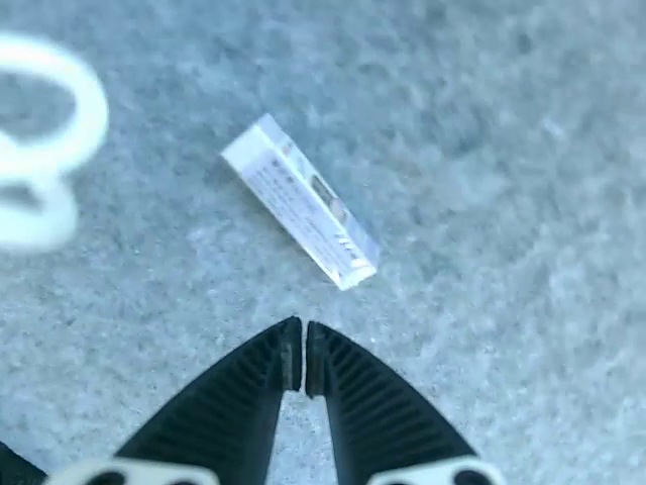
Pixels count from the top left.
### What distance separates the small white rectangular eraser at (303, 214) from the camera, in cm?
Approx. 14.5 cm

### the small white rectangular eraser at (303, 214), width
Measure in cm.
Approx. 2.0 cm

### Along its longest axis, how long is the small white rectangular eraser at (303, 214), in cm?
Approx. 6.2 cm

